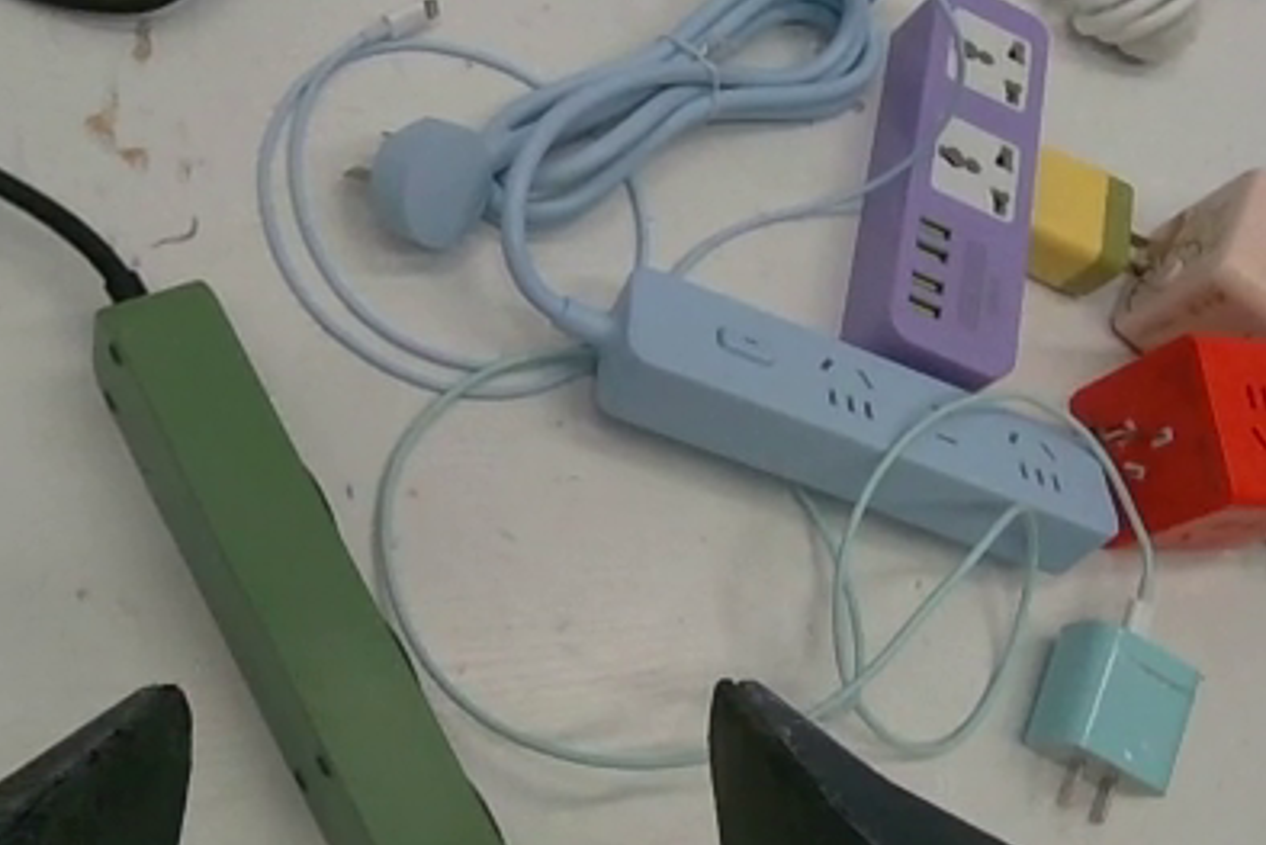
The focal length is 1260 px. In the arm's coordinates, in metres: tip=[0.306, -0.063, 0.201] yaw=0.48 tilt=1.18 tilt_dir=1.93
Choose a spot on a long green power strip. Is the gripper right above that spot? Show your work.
Long green power strip: pixel (358, 737)
Going straight down, the gripper lands at: (271, 811)
Offset right in the image ≈ 0.014 m
Offset up in the image ≈ 0.014 m
Image right, in the arm's axes = (cos(yaw), sin(yaw)) = (cos(0.48), sin(0.48)) = (0.887, 0.462)
Image up, in the arm's axes = (-sin(yaw), cos(yaw)) = (-0.462, 0.887)
Move = offset right * image right + offset up * image up = 0.014 * (0.887, 0.462) + 0.014 * (-0.462, 0.887) = (0.006, 0.019) m
Goal = tip + move = (0.306, -0.063) + (0.006, 0.019) = (0.312, -0.044) m
Distance to move = sqrt(0.006^2 + 0.019^2) = 0.01992 m
Lined up (within 0.02 m)? 0.01992 < 0.02, so yes
